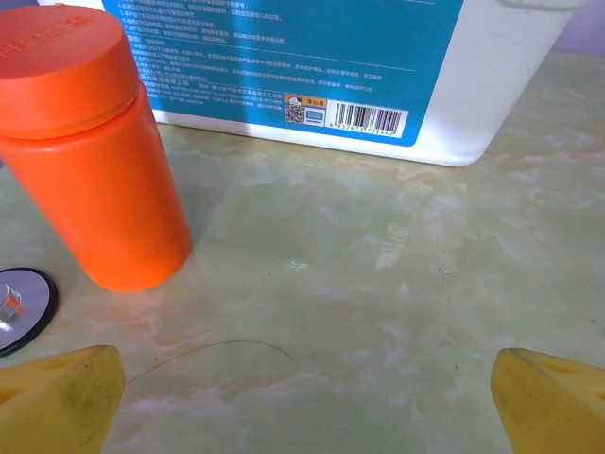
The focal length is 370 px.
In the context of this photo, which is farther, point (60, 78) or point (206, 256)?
point (206, 256)

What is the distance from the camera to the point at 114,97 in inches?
4.46

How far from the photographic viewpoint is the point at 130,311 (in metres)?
0.170

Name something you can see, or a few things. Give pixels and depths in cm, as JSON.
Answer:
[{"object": "small orange cylinder", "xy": [89, 151], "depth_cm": 11.4}]

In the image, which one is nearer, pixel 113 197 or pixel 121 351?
pixel 113 197

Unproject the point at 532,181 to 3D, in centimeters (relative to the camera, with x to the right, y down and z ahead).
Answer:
(15.2, -3.0, 24.4)

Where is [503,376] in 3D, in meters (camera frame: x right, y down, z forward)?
(0.047, 0.035, 0.086)

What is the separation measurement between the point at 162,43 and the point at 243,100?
0.178ft

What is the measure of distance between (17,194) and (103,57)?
15.6cm

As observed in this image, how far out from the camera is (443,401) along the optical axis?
152 mm

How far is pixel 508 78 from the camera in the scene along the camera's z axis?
7.49 inches

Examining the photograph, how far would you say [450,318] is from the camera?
0.579 feet

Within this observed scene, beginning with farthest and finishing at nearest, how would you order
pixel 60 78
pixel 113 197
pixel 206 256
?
1. pixel 206 256
2. pixel 113 197
3. pixel 60 78

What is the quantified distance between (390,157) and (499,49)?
8.7cm

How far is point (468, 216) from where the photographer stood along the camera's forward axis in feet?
0.722

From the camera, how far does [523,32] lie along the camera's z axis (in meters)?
0.171

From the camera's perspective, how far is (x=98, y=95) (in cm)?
10.9

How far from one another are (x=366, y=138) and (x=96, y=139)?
161mm
